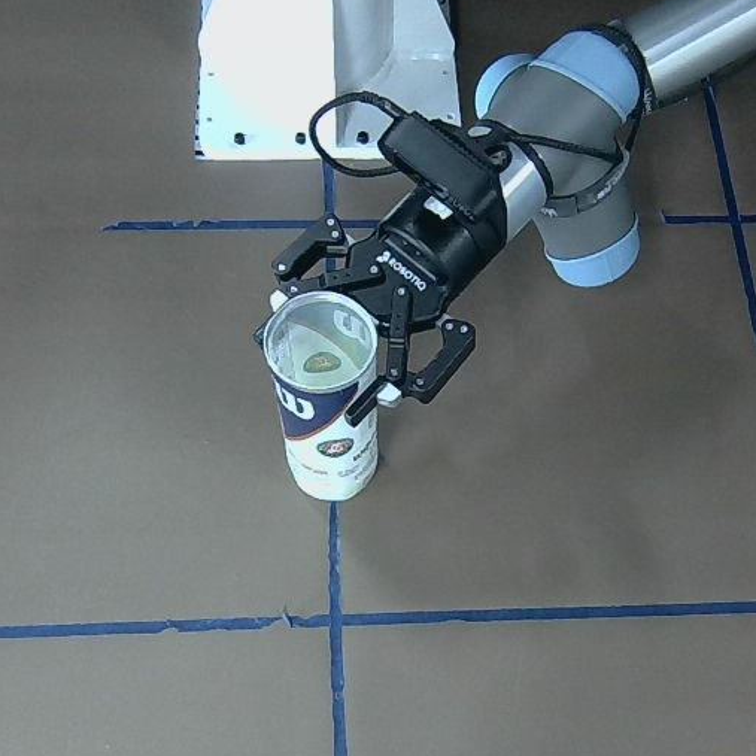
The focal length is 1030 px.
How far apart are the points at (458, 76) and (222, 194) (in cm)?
27.6
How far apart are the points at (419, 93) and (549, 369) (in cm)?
33.8
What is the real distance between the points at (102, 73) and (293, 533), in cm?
55.4
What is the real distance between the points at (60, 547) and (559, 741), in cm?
43.4
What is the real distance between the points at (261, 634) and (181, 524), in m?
0.12
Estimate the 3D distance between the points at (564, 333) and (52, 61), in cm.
60.1
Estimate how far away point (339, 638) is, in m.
0.83
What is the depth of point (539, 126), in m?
0.71
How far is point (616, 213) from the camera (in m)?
0.80
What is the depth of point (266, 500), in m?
0.87
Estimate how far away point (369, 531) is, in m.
0.86
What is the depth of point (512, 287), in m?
0.97
